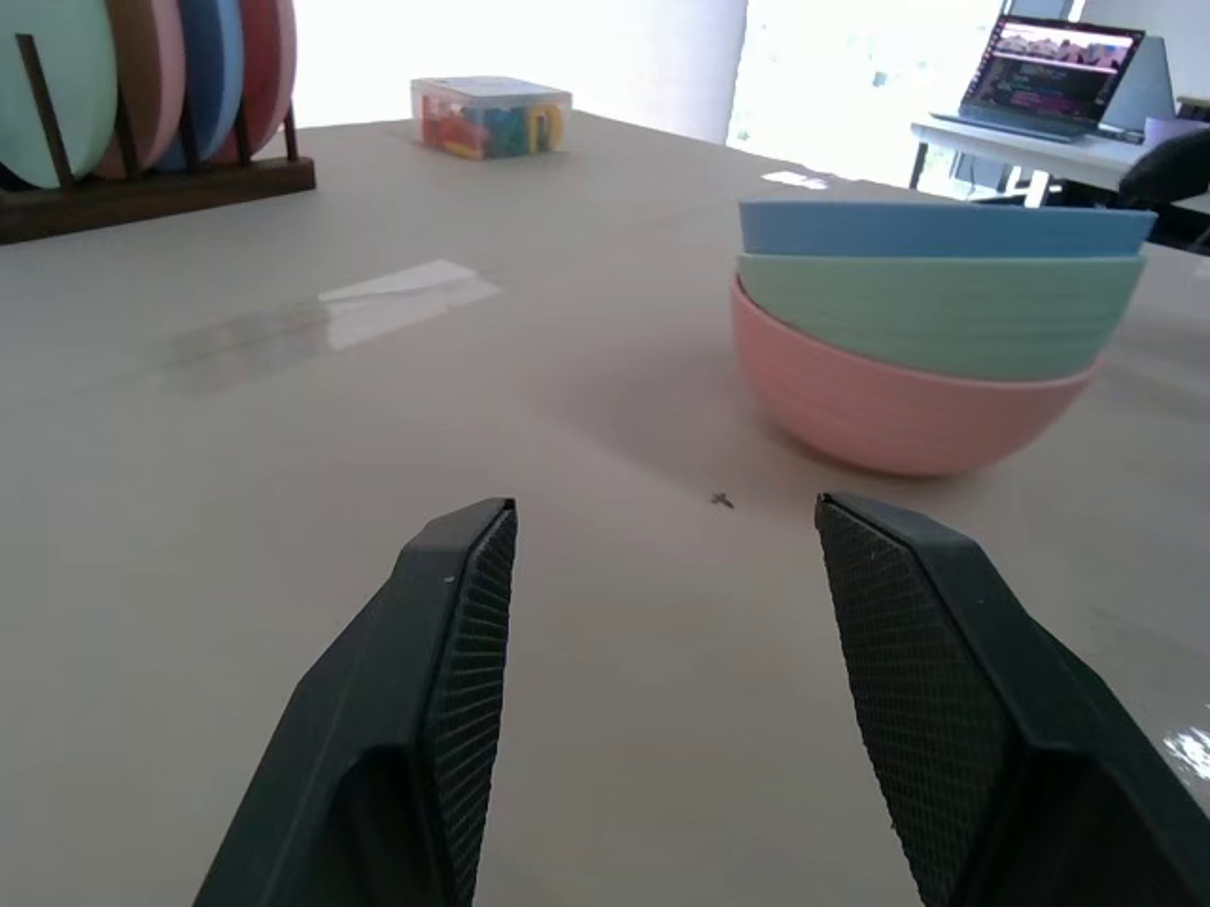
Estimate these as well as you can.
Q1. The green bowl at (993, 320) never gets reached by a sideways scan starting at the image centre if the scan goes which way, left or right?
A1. left

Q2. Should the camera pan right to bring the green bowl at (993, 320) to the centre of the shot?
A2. yes

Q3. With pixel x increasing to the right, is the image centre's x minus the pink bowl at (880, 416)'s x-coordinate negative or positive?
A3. negative

